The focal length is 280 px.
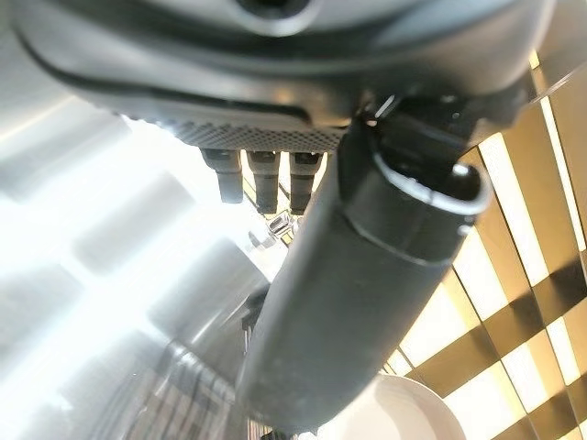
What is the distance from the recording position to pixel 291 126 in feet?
0.214

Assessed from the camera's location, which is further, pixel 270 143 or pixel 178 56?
pixel 270 143

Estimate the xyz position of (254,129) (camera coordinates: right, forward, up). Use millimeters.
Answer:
(-12, 68, 25)

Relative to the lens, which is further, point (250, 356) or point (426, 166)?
point (250, 356)

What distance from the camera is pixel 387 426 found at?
0.406 m

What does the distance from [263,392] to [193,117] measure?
0.273 feet

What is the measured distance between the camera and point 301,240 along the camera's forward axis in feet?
0.231

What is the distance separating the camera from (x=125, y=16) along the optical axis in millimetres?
42

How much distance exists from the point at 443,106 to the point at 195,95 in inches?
1.84

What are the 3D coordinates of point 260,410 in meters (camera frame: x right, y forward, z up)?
(-0.015, 0.094, -0.059)

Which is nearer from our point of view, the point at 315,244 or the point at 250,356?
the point at 315,244

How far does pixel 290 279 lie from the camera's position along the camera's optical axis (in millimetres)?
74

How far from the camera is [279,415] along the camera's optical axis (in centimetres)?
9.2

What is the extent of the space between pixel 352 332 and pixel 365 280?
17 mm

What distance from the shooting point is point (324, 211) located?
6.2 centimetres

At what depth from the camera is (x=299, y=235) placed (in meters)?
0.072

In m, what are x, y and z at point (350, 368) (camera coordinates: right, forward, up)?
(0.012, 0.078, -0.037)

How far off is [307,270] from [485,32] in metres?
0.054

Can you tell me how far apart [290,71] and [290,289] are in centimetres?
5.0

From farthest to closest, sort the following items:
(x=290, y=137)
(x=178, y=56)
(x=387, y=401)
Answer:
(x=387, y=401) → (x=290, y=137) → (x=178, y=56)

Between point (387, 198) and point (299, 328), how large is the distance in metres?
0.042

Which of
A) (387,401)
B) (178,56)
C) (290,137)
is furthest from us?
(387,401)

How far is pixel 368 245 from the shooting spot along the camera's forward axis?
0.194ft
